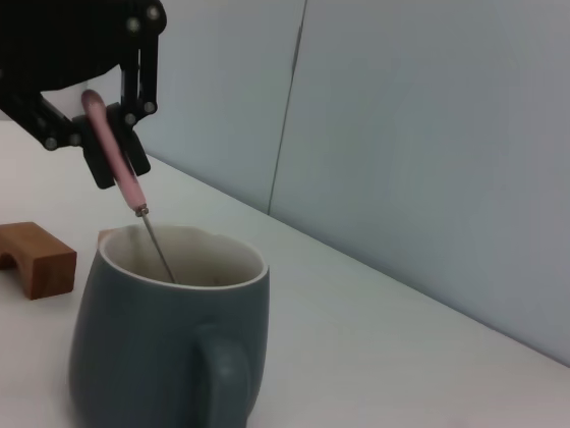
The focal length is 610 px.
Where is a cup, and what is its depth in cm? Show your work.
Location: (166, 336)
Endpoints: (76, 324), (267, 331)
Span in pixels = sqrt((267 - 76)^2 + (331 - 324)^2) = 191 px
True span: about 8.8 cm
Depth = focal length * true span / span in pixels = 610 * 8.8 / 191 = 28.1 cm
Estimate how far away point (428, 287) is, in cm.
54.6
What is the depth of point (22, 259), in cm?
39.4
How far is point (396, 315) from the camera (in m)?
0.485
